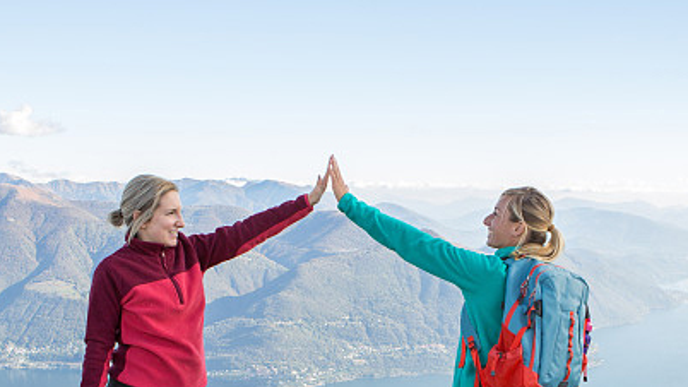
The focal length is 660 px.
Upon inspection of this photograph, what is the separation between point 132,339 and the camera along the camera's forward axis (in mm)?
3639

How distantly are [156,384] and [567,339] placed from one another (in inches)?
86.1

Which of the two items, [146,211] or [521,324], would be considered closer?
[521,324]

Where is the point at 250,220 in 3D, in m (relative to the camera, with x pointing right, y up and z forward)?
(-0.59, -0.20, 4.48)

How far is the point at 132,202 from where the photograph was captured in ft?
12.6

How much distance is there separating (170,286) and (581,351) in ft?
7.39

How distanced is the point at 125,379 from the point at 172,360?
9.6 inches

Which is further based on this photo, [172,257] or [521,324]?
[172,257]

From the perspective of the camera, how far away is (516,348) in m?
3.11

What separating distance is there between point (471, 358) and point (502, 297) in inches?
14.1

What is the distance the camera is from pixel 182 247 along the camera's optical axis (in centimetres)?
403

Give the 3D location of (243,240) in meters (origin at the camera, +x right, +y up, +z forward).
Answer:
(-0.62, -0.32, 4.35)

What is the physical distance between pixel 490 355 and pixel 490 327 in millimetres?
163

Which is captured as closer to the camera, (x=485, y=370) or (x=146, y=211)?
(x=485, y=370)

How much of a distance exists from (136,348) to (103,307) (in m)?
0.28

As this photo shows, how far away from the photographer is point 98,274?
11.8 feet

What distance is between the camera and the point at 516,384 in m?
3.05

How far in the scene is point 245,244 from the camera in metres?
4.40

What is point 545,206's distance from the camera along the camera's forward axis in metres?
3.44

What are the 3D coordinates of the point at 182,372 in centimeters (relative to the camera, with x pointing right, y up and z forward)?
(-88, -100, 372)

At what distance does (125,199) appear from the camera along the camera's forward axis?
149 inches
